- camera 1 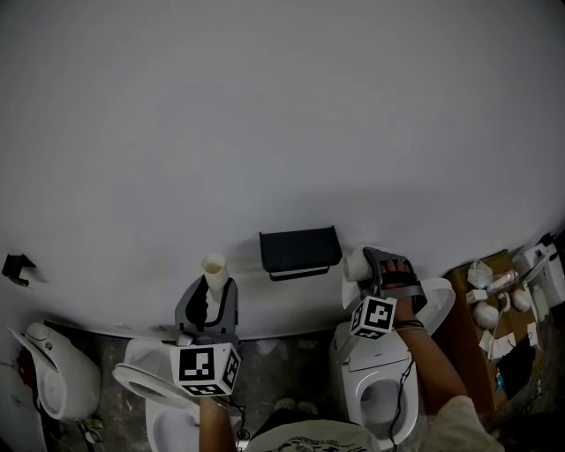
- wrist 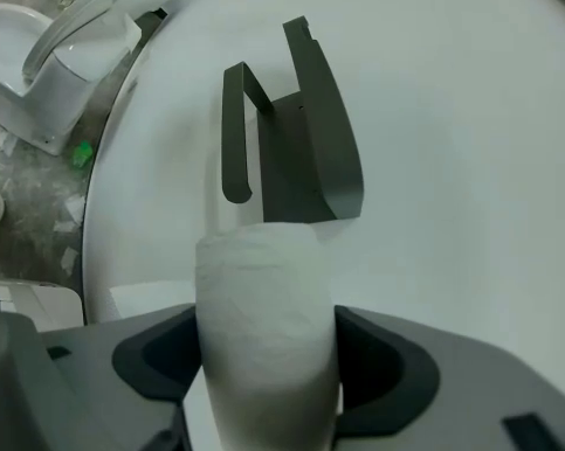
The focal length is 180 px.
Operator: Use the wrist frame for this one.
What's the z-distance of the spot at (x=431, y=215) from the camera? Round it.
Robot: Roughly 6 inches from the viewpoint.
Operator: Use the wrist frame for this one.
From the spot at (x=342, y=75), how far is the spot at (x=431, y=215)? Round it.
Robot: The distance is about 8 inches.
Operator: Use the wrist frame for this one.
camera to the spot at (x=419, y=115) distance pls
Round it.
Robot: About 6 inches from the camera.
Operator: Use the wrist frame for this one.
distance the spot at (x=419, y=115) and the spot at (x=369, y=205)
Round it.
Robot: Estimated: 5 inches.
